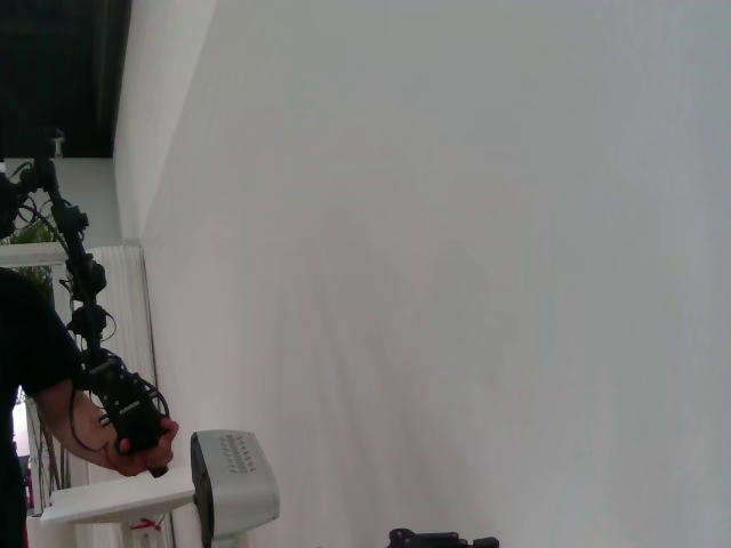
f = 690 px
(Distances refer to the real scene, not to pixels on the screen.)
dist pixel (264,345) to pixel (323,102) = 52.4 cm
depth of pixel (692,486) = 47.5 cm
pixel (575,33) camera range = 54.6 cm
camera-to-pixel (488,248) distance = 66.2 cm
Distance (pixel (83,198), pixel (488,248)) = 372.6 cm
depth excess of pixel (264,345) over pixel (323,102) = 32.9 cm
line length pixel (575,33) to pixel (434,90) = 20.7 cm
